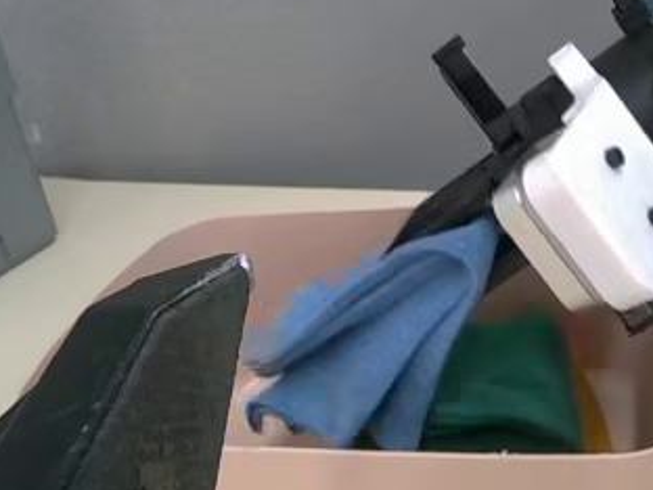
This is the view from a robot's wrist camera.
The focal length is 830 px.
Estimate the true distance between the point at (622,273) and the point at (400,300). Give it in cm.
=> 9.2
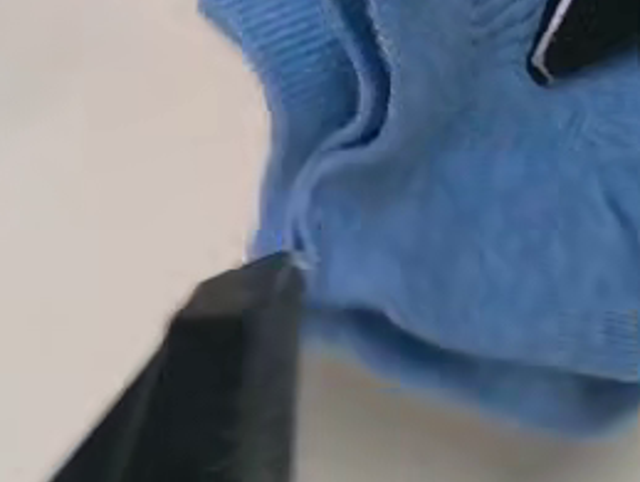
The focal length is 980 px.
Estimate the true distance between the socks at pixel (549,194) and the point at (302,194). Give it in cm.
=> 4.4
